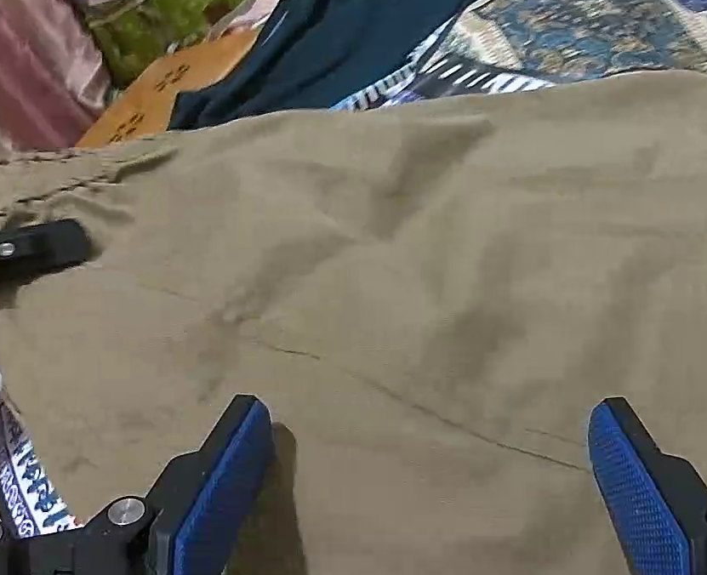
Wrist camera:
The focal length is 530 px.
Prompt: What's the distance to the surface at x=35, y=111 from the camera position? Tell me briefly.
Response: It's 145.7 cm away.

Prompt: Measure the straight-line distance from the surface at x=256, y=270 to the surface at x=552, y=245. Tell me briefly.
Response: 10.6 cm or so.

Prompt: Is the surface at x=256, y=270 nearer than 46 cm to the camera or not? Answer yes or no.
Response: yes

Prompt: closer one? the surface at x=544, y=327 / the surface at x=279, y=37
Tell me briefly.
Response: The closer one is the surface at x=544, y=327.

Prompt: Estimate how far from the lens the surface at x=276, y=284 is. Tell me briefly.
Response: The surface at x=276, y=284 sits about 18.2 cm away.

